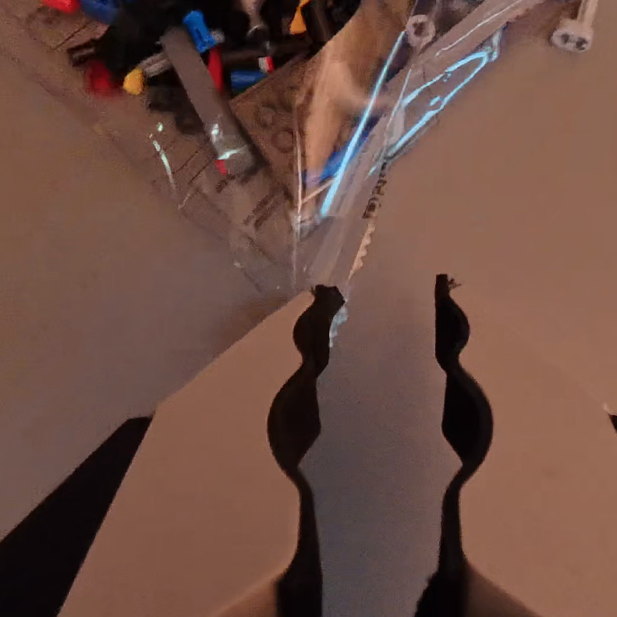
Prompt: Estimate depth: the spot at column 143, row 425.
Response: 94 mm.

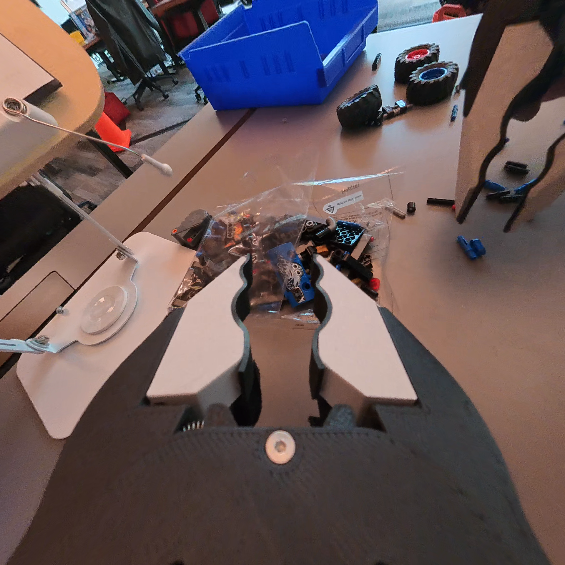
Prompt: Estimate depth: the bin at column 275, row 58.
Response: 361 mm.

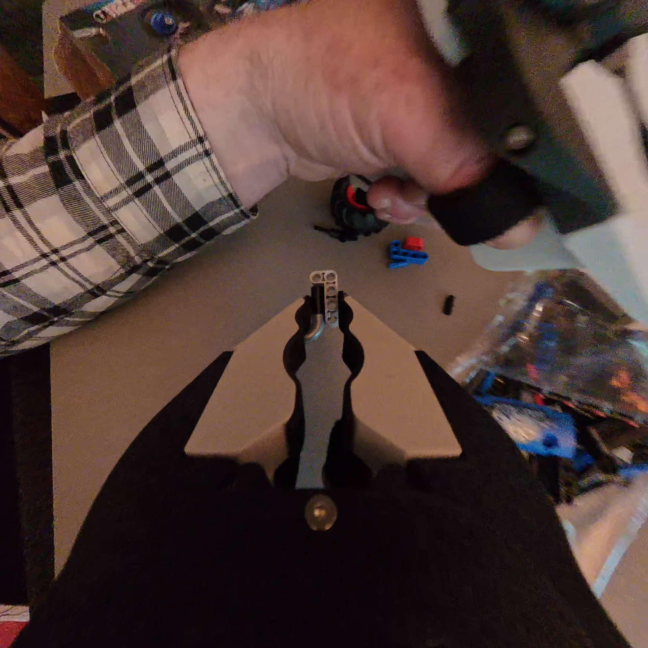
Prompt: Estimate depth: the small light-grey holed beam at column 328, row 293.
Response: 142 mm.

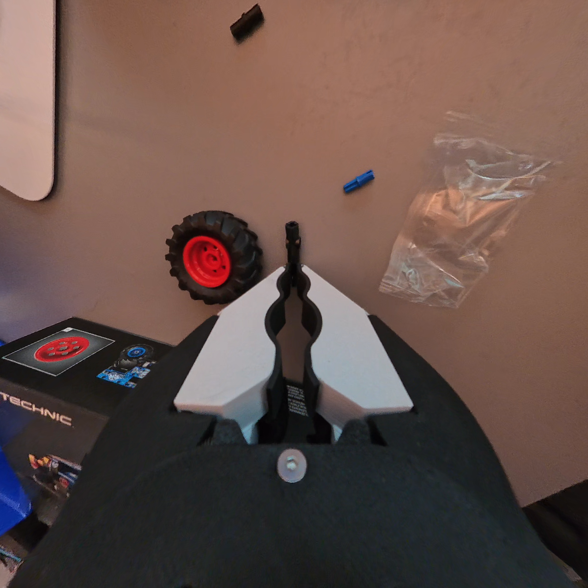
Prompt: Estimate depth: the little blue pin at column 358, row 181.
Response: 126 mm.

